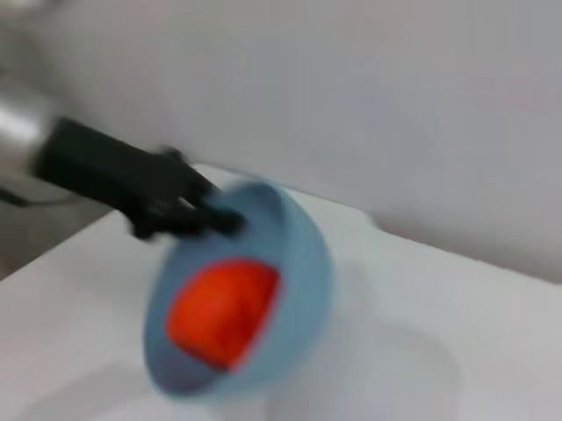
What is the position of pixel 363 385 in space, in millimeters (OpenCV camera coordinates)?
(61, 139, 427)

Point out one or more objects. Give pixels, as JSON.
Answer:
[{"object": "tilted bowl", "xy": [303, 264]}, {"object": "orange", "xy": [220, 307]}]

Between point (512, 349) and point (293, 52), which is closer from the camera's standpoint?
point (512, 349)

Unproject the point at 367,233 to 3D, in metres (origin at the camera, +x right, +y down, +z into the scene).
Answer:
(0.092, 0.025, 0.609)

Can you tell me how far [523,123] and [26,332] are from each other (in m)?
0.57

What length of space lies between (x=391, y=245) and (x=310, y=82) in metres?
0.21

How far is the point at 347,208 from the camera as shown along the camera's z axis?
670 mm

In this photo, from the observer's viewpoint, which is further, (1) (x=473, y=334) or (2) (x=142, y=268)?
(2) (x=142, y=268)

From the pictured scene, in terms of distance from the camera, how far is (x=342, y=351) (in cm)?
46.2

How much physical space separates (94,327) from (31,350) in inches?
2.84

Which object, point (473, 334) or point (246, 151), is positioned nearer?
point (473, 334)

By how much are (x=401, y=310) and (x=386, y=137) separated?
7.84 inches

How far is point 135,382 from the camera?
50.3 cm

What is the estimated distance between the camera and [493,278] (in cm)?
50.1

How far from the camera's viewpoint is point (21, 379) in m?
0.55

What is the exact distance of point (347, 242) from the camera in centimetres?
60.1

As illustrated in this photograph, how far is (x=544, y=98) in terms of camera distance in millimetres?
453

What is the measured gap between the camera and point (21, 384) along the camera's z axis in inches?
21.48
